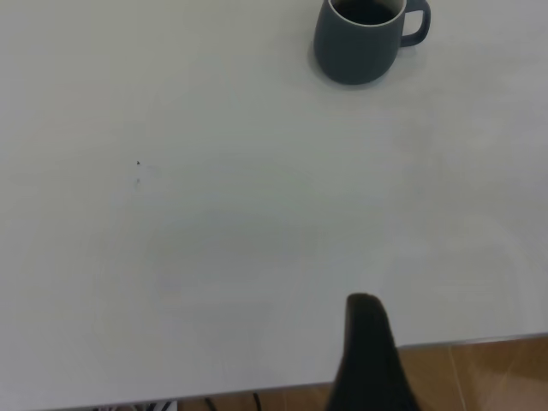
In this picture, how far from the camera is the point at column 319, row 245? Measure in inches.
Answer:
20.0
How far off is the point at column 231, row 184 from whoever took this picture? Measure in inches.
Answer:
21.1
Compute the depth of the point at column 271, row 21 in camera coordinates. Measure in inches.
Answer:
24.9
